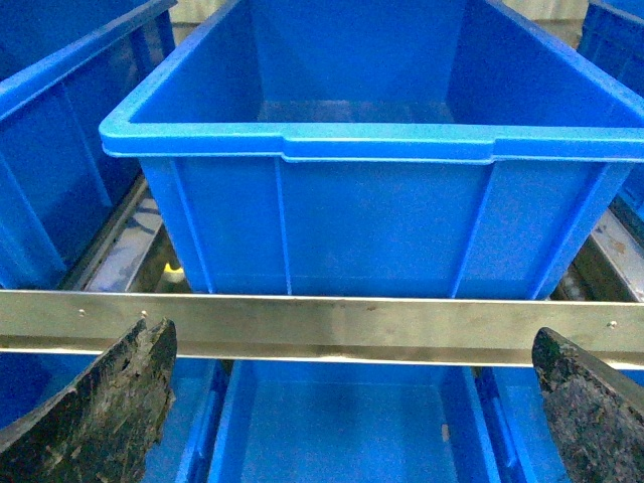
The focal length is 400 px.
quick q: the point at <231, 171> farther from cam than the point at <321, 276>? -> nope
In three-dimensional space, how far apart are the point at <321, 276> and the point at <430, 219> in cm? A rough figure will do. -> about 10 cm
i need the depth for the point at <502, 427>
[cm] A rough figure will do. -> about 64 cm
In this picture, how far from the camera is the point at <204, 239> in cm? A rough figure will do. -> about 30 cm
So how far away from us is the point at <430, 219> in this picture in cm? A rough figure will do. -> about 28 cm
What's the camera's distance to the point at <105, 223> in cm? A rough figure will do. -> about 40 cm
